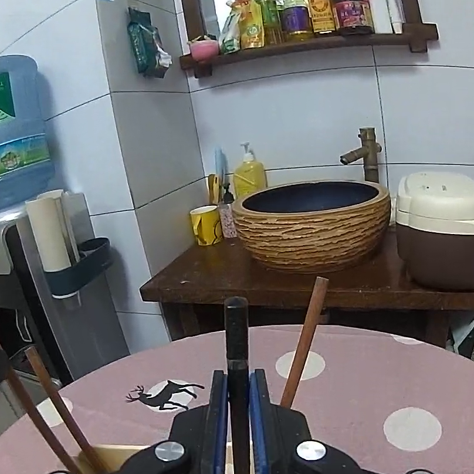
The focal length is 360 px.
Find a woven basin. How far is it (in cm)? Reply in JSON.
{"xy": [314, 224], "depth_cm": 68.5}
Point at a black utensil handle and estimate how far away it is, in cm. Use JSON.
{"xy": [236, 333], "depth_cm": 11.9}
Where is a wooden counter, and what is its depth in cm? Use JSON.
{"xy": [360, 284], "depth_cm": 69.4}
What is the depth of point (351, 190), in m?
0.903
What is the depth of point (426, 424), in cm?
35.8
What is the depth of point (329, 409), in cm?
41.9
